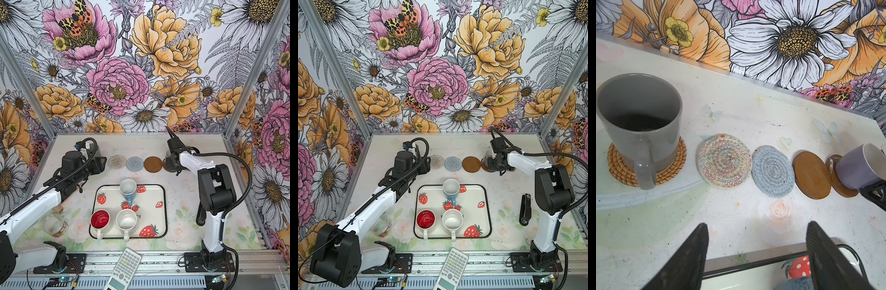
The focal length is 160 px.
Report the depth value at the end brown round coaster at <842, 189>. I'd say 41.3 centimeters.
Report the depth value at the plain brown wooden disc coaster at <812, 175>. I'd say 38.8 centimeters.
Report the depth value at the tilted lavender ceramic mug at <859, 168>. I'd say 36.9 centimeters.
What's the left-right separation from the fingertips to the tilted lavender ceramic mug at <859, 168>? From here, 23.1 centimeters right.
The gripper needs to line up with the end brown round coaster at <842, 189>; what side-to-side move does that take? Looks like 21.7 centimeters right.
